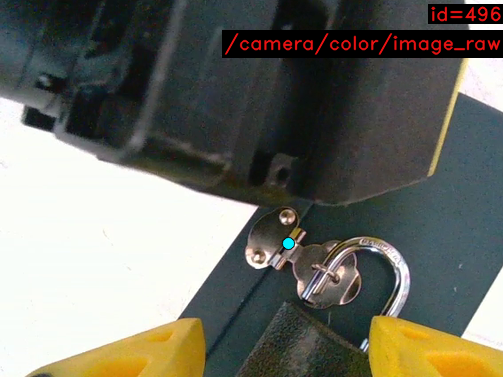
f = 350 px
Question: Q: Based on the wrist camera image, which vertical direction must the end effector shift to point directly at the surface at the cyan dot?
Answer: up

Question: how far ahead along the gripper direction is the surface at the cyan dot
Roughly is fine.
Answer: 1 in

